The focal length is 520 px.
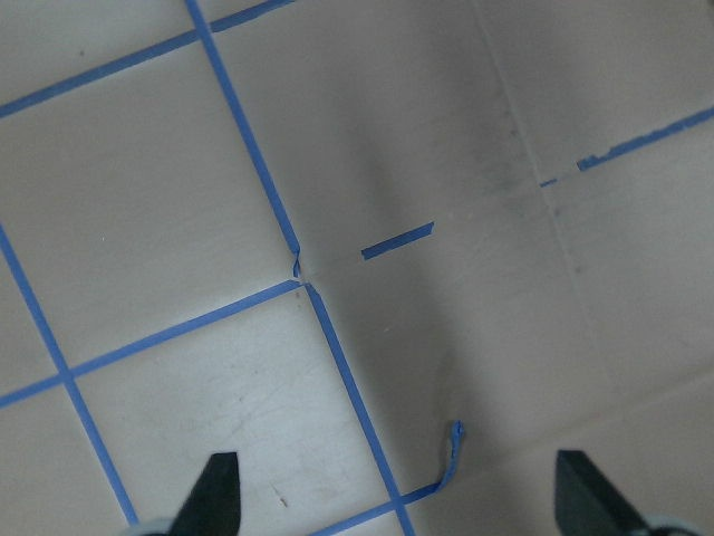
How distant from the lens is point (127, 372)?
485 millimetres

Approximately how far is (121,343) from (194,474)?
0.473ft

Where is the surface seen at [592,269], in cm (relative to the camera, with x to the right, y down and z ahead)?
(22.7, 0.2, 50.6)

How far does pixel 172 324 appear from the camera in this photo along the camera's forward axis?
1.589 feet

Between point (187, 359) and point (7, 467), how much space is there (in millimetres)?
199

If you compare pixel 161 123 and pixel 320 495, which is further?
pixel 320 495

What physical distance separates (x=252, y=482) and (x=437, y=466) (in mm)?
182

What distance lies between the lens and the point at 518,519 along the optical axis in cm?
52.3

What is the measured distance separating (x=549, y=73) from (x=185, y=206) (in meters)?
0.36

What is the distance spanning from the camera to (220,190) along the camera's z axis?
477 millimetres

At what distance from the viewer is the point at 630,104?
49.6cm

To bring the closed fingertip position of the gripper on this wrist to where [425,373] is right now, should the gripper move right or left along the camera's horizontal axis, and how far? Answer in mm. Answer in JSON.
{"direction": "right", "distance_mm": 51}

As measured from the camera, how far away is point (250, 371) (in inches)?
19.41

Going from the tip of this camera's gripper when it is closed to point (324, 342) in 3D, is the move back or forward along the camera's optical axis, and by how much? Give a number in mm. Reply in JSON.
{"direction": "forward", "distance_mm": 335}

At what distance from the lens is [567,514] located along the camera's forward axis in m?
0.14

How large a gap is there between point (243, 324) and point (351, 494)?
0.20 meters

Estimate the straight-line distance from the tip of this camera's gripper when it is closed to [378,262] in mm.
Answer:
338

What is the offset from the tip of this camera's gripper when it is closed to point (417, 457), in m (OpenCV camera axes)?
(0.044, 0.129, 0.350)

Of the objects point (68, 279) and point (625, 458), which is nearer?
point (68, 279)

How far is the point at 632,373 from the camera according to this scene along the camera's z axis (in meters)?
0.52

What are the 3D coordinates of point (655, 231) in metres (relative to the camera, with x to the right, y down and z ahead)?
(0.289, -0.035, 0.508)

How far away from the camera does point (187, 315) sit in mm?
485

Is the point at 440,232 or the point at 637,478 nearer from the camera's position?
the point at 440,232

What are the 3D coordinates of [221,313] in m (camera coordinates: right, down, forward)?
(-0.132, 0.043, 0.487)

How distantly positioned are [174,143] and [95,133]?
0.232 feet
